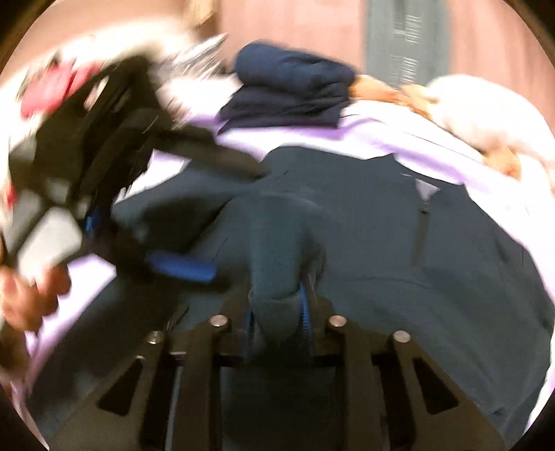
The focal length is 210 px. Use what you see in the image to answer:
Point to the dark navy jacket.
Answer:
[399, 250]

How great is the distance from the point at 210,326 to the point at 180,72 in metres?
1.144

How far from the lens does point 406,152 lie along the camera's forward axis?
32.1 cm

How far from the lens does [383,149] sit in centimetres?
34.2

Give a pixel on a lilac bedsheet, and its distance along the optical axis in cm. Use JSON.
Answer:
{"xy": [364, 128], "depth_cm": 35.1}

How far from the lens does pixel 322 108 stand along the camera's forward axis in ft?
1.160

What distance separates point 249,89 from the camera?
436 millimetres

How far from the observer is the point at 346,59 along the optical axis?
2.635 feet

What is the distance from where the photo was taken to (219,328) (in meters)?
0.072

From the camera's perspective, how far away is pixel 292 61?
345 millimetres

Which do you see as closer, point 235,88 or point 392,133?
point 392,133

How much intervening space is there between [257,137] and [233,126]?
74 millimetres

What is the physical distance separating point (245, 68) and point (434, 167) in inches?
18.35

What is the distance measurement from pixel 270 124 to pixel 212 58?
2.983 feet

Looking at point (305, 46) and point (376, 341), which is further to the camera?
point (305, 46)

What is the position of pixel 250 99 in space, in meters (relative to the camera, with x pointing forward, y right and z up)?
(0.422, -0.061, 0.293)

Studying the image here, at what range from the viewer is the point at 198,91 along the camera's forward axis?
2.034ft

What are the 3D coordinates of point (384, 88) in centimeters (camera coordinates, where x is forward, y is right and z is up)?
(52.8, 35.2, 45.5)

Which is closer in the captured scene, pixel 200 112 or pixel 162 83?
pixel 200 112
